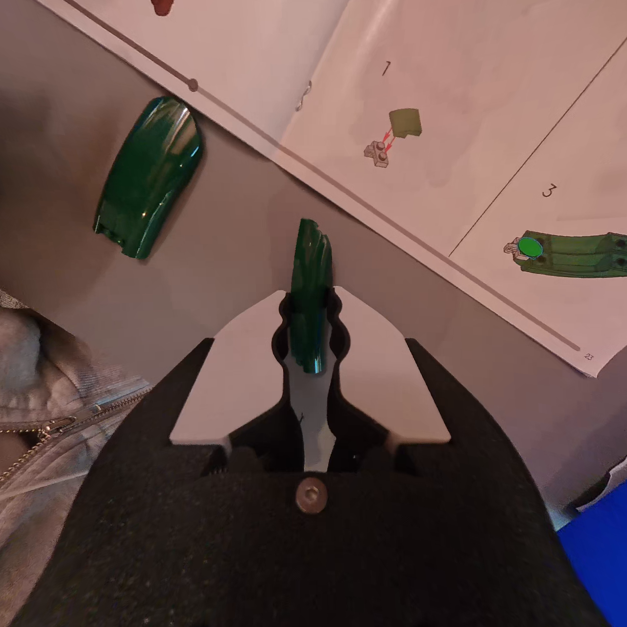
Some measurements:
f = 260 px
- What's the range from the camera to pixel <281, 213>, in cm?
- Approx. 13.7cm.
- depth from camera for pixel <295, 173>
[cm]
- Approx. 12.8cm.
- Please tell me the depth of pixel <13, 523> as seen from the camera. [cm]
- Approx. 14.0cm.
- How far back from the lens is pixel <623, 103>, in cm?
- Approx. 10.4cm.
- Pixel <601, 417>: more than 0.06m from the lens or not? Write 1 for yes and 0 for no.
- 1
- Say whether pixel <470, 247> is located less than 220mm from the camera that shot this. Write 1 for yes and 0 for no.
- 1
